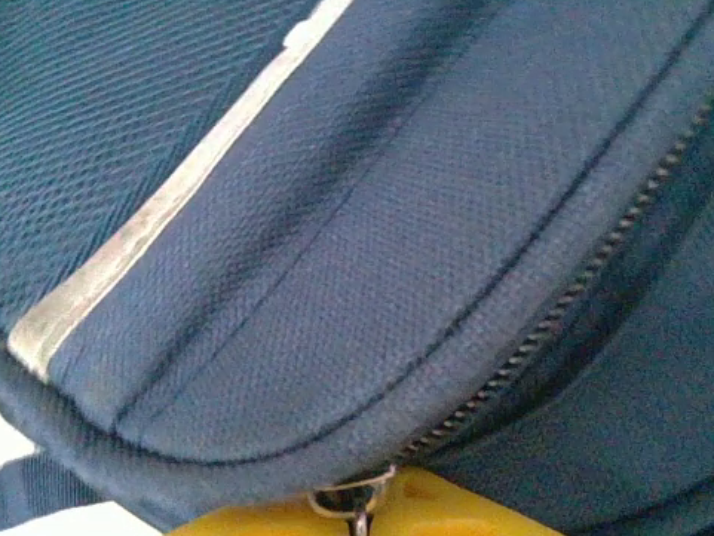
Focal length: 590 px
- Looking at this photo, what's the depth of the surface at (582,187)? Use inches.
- 2.8 in
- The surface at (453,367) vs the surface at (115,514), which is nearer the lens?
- The surface at (453,367)
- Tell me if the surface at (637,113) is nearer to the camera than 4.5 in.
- Yes
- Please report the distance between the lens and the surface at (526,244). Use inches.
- 2.7 in
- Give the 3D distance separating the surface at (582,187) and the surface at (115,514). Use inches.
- 8.2 in
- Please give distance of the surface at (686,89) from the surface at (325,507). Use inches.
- 2.7 in
